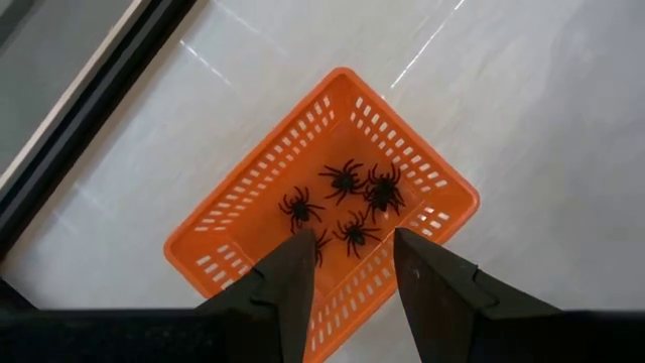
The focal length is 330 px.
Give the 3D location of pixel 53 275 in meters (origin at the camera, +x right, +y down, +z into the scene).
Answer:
(-0.214, 0.072, 0.255)

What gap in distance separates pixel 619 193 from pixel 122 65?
0.370 meters

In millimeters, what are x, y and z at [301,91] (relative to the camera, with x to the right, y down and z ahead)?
(-18, -70, 243)

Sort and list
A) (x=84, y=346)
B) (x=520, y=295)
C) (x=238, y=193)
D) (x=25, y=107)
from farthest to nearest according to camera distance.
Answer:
(x=25, y=107) → (x=238, y=193) → (x=520, y=295) → (x=84, y=346)

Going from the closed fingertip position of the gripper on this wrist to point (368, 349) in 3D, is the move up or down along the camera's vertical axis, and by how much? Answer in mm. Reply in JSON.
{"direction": "down", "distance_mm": 102}

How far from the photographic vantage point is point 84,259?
253 millimetres

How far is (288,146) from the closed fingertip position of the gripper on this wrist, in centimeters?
11.8

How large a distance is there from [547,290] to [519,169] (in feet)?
0.291

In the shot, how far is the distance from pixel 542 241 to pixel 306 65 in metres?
0.214

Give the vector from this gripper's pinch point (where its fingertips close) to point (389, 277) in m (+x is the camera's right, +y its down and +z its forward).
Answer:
(0.028, 0.036, 0.085)

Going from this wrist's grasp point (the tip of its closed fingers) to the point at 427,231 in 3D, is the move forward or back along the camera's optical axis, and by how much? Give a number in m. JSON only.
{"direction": "forward", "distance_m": 0.092}

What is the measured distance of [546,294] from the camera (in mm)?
231

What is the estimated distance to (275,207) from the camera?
23.8cm

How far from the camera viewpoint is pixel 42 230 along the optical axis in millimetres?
256

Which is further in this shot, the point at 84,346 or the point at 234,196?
the point at 234,196

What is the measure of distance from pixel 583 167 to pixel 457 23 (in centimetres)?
13.7

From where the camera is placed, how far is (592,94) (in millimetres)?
231

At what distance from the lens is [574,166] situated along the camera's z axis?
0.231 metres

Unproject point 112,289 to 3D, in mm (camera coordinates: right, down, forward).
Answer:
(-166, 82, 251)

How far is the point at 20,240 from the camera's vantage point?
0.842 ft

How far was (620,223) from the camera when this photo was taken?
22.8 centimetres

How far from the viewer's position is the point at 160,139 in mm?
250

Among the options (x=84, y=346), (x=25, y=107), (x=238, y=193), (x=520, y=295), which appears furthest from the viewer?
(x=25, y=107)

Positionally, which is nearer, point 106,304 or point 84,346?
point 84,346

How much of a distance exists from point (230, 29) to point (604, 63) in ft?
0.898

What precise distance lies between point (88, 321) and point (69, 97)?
0.271 m

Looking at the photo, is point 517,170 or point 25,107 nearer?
point 517,170
